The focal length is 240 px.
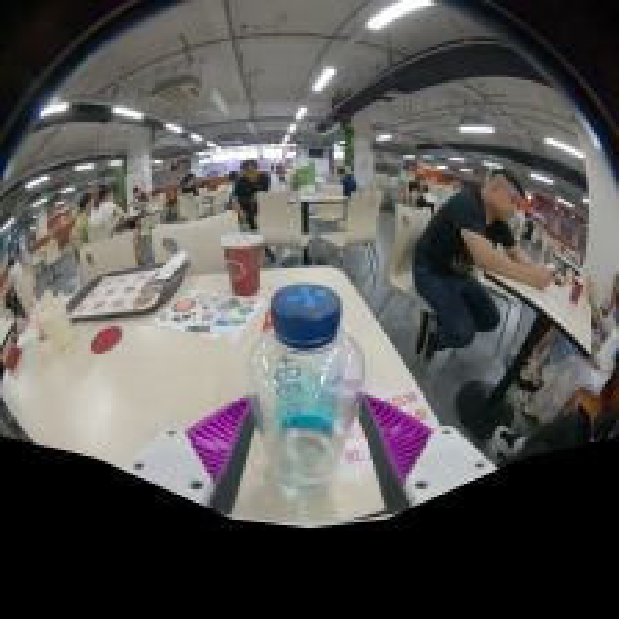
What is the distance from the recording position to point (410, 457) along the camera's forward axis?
79 mm

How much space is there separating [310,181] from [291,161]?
6047 mm

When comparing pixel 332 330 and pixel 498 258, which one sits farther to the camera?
pixel 498 258

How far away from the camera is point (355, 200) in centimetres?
172.2

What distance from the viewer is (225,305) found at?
493mm

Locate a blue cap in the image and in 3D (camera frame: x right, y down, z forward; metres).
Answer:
(305, 316), at (-0.002, 0.003, 0.092)

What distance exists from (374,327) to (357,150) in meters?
7.168

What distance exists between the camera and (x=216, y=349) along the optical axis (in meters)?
0.377

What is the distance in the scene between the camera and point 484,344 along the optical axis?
1556 mm

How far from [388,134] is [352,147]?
2.033 m

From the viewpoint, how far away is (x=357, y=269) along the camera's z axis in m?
2.761

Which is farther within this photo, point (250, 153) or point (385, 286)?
point (250, 153)

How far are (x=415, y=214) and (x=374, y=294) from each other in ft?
3.513

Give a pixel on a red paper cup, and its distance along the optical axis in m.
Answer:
(244, 263), 0.478 m

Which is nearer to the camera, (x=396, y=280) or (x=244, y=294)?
(x=244, y=294)

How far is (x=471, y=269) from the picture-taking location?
102.4 cm

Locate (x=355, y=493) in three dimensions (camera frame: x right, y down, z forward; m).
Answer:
(0.045, 0.191, 0.190)

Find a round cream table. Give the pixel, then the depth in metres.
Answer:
[139,388], 0.284 metres

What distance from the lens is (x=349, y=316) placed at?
1.560ft

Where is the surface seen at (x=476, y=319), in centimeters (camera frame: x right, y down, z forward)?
(89.3, 5.9, 107.6)
